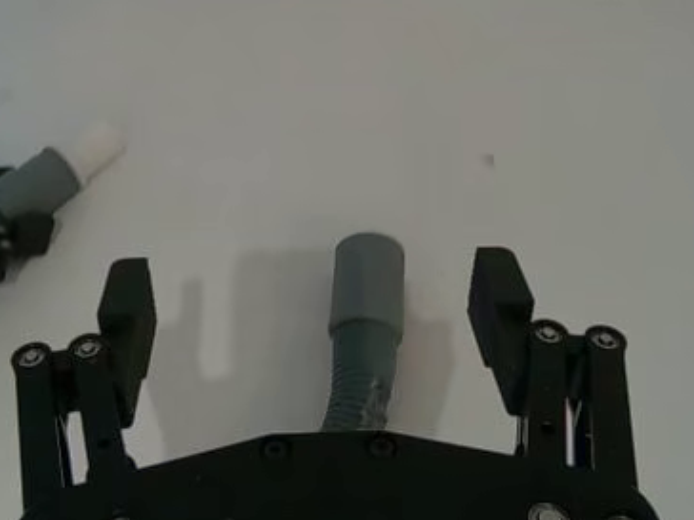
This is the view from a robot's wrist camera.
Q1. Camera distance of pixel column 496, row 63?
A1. 0.365 m.

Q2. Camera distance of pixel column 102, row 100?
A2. 0.367 m.

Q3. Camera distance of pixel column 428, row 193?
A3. 0.328 m.

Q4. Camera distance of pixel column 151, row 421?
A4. 0.286 m.

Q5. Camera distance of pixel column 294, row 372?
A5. 0.292 m.

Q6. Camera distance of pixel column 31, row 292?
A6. 0.311 m.

